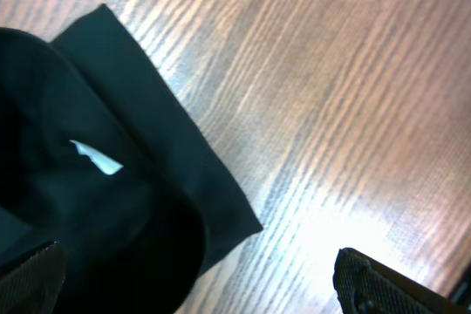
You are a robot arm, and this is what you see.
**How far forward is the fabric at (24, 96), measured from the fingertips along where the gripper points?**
10.6 cm.

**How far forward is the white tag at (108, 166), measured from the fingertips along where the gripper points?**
11.4 cm.

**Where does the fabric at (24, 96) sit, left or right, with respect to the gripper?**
Left.

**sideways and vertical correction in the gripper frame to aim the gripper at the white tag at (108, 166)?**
Left: 6.8 cm, then down: 2.6 cm.

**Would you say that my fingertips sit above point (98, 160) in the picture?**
No.

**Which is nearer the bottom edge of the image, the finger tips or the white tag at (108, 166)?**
The finger tips.

